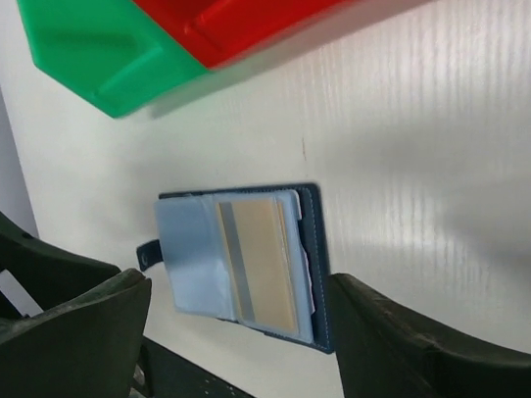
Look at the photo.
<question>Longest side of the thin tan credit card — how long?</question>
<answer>approx. 0.086 m</answer>
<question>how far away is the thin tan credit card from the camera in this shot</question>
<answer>approx. 0.246 m</answer>
